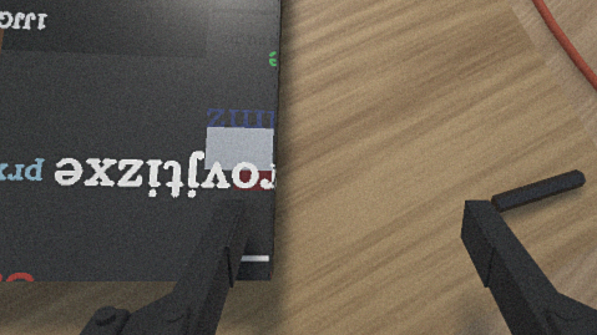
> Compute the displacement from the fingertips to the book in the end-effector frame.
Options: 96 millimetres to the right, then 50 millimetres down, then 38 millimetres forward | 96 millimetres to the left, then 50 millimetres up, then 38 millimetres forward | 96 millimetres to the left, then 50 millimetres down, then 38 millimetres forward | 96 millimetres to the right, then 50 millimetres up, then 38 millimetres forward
96 millimetres to the left, then 50 millimetres up, then 38 millimetres forward
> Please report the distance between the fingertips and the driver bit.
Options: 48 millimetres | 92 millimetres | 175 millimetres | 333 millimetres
92 millimetres
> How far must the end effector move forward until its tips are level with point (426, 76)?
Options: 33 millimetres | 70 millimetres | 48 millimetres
70 millimetres
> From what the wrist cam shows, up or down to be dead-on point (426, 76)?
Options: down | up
up
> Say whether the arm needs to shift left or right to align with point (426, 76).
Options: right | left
right
